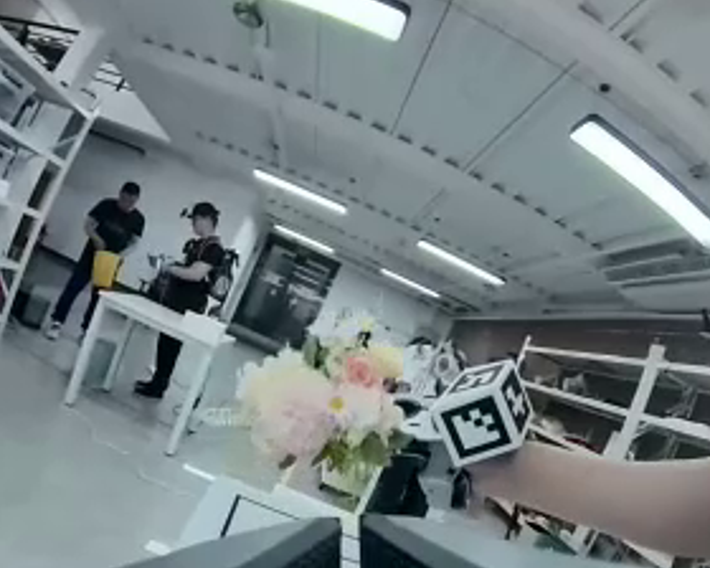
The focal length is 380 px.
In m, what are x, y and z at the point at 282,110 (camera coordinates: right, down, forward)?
(-0.659, -1.621, 3.406)

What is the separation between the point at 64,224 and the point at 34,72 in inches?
147.39

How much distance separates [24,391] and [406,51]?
316.6 centimetres

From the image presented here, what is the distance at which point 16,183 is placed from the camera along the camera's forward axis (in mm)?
2409

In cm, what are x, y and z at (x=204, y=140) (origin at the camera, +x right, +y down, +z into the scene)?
(-195.9, -191.1, 474.2)

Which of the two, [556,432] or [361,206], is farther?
[361,206]

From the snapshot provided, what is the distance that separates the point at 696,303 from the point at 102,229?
212.60 inches

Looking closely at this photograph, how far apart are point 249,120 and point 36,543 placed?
13.558ft

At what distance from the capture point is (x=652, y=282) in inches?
115.59

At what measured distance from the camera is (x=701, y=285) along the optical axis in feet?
8.218

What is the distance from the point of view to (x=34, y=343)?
98.74 inches

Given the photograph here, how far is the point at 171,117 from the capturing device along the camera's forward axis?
14.173 feet

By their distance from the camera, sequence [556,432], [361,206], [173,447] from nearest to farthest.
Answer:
[173,447] → [556,432] → [361,206]

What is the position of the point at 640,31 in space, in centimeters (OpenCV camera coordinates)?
(131.5, -120.8, 140.2)

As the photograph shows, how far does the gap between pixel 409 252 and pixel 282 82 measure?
2.383m

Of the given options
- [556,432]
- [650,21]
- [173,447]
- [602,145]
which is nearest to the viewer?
[650,21]

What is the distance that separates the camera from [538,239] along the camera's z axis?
3856 millimetres

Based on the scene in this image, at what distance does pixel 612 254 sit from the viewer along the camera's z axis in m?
3.347

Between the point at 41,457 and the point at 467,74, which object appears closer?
the point at 41,457

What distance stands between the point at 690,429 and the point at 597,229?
1939mm

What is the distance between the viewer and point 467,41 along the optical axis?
2.016m

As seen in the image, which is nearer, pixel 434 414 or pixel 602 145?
pixel 434 414

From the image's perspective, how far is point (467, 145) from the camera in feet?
9.980
